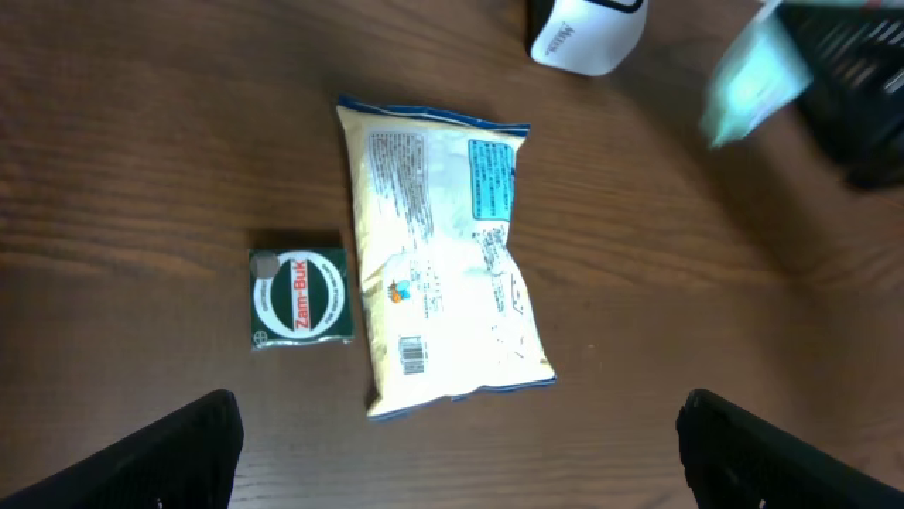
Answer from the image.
The lateral correction needed for the small green box seen at (300, 276) is to the left.
Relative to where the gripper currently aims, the pale green crinkled plastic packet seen at (760, 78) lies 151 millimeters right and 52 millimeters up.
Moving straight along its axis, the tool tip reaches the level of the small green box seen at (300, 276) after 188 millimeters.
The approach depth from the fingertips to the pale green crinkled plastic packet seen at (760, 78) is about 170 millimeters.
